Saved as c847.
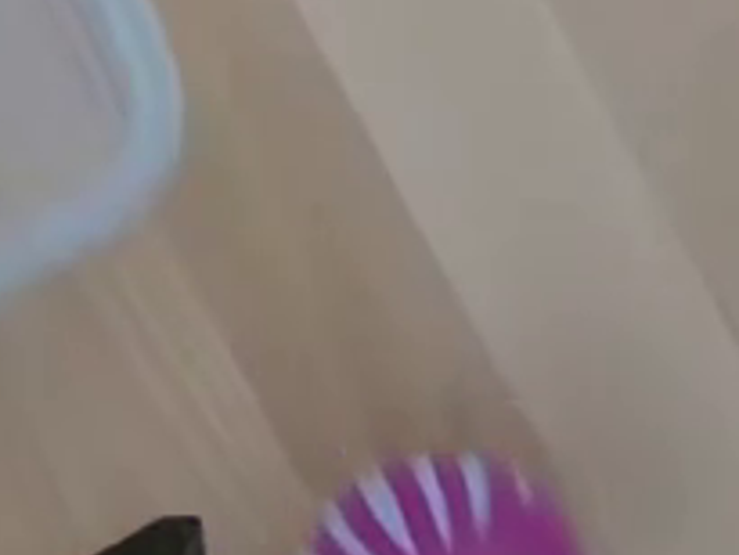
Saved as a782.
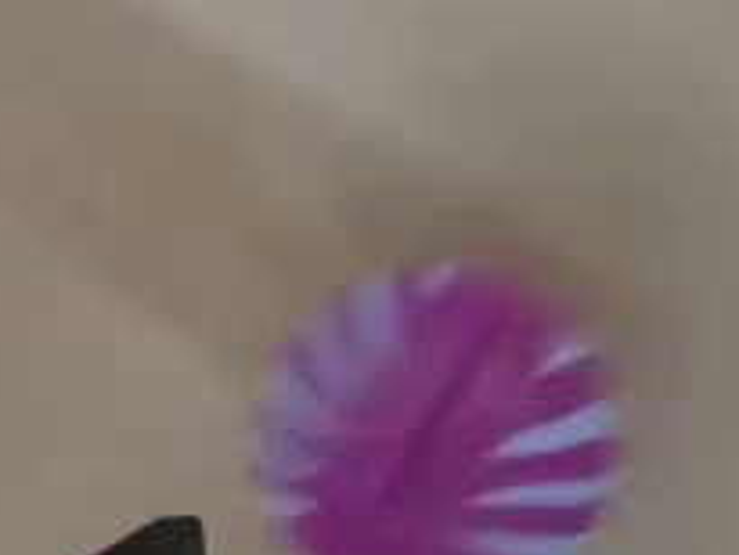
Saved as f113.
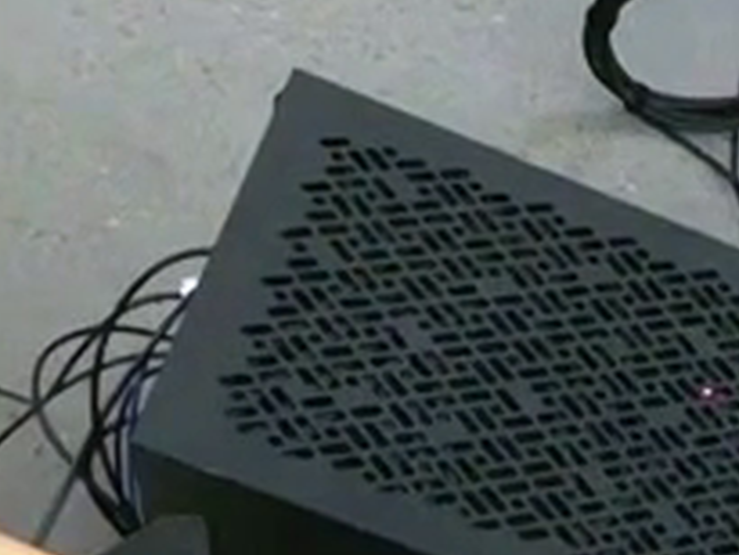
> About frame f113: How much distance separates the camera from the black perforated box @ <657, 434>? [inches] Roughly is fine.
approximately 26in
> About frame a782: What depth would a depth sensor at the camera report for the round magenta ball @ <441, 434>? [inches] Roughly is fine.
approximately 6in
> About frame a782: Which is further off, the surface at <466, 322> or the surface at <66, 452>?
the surface at <66, 452>
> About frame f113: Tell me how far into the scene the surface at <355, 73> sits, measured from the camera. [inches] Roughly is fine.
approximately 55in
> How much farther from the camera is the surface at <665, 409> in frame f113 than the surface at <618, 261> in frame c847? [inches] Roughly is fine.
16in
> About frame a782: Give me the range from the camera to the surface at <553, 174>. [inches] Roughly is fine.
approximately 7in
